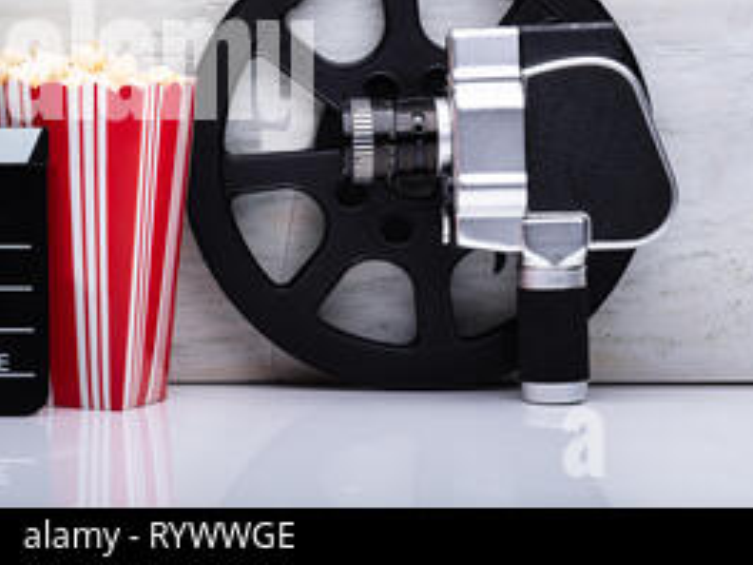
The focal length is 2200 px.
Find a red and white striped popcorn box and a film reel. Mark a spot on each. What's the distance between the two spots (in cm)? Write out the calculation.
Red and white striped popcorn box: pixel (104, 224), depth ≈ 118.7 cm
Film reel: pixel (326, 178), depth ≈ 126.8 cm
Offset in the image plane ≈ 12.8 cm
Depth offset = 126.8 - 118.7 = 8.1 cm
Total distance = √(offset in the image plane² + depth offset²) = √(12.8² + 8.1²) = 15.1 cm
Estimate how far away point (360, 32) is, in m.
1.304
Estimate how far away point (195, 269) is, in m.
1.307
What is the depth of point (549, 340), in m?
1.201
